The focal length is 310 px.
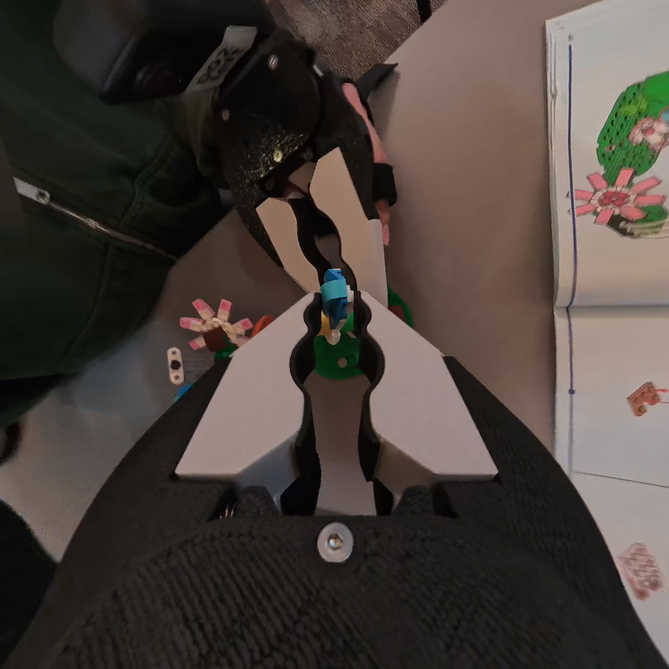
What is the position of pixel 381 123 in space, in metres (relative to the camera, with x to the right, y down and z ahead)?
(0.040, -0.175, 0.254)

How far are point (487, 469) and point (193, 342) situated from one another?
0.238 metres

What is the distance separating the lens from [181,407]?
80 mm

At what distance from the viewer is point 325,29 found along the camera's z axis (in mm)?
1113

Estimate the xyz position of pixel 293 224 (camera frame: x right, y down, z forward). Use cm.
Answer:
(-2.4, -6.6, 18.7)

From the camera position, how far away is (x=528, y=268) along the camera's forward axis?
204 mm

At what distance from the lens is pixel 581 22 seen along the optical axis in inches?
7.65

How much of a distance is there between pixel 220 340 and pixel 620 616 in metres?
0.244

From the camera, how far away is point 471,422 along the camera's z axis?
7.5cm

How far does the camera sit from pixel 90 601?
49mm

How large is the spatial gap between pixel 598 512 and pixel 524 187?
204 millimetres

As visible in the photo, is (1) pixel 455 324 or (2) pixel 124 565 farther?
(1) pixel 455 324

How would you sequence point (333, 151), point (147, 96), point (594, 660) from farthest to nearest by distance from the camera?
point (333, 151)
point (147, 96)
point (594, 660)

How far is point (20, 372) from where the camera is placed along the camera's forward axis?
278 mm

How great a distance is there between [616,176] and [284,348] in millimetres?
219

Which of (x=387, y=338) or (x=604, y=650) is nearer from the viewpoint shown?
(x=604, y=650)

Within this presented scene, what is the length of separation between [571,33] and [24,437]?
2.439 ft

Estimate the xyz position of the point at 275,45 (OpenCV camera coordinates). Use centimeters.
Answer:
(-2.9, -14.4, 15.2)

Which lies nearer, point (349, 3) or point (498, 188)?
point (498, 188)

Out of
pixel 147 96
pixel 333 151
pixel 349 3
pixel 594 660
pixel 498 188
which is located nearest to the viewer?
pixel 594 660

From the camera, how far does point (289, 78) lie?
0.504ft

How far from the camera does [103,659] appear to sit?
4.1 cm

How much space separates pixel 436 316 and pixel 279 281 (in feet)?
0.475
